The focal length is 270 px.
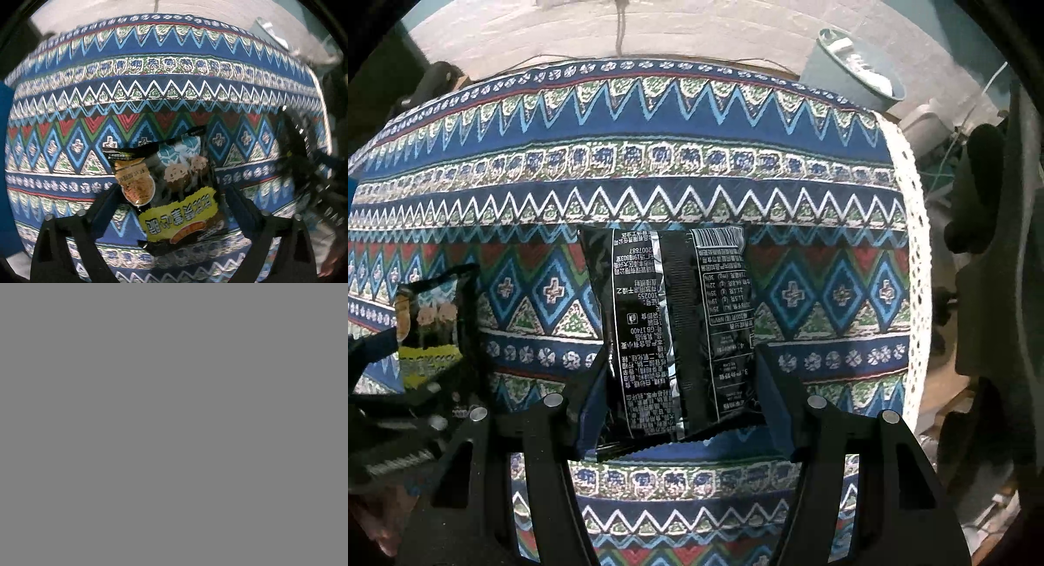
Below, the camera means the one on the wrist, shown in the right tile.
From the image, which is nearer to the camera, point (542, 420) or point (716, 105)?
point (542, 420)

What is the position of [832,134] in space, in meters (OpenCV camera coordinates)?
(0.108, -0.107, 0.154)

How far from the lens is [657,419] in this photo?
9.6cm

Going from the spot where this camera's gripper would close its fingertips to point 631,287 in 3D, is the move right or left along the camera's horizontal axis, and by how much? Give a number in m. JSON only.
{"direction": "left", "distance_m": 0.022}

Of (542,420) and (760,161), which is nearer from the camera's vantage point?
(542,420)

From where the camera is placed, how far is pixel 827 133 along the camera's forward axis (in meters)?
0.154

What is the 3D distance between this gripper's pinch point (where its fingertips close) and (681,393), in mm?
31

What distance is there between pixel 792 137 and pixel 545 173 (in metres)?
0.170

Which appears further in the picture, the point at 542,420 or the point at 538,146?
the point at 538,146

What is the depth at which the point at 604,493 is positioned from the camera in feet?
0.410

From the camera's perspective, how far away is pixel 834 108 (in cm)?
15.4

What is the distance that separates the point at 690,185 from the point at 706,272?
73mm

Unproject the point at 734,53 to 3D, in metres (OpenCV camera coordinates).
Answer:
(0.137, -0.634, 0.534)

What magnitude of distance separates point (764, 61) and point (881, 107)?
0.371 metres

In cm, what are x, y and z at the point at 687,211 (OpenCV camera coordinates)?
(0.2, -4.1, 15.7)

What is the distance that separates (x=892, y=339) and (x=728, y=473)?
13.7cm

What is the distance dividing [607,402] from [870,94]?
2.036 ft

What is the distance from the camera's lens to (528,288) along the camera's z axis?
148mm

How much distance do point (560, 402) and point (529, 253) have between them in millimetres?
113

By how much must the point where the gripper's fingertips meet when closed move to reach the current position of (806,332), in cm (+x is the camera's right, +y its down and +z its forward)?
(7.1, -0.6, 1.7)

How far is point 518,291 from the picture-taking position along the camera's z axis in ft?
0.483

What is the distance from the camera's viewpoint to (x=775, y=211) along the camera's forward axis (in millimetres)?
155

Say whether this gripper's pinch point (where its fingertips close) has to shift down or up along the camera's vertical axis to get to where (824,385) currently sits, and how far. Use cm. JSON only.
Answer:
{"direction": "down", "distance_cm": 2.6}

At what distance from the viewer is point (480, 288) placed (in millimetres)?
145

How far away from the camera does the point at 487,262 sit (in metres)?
0.147
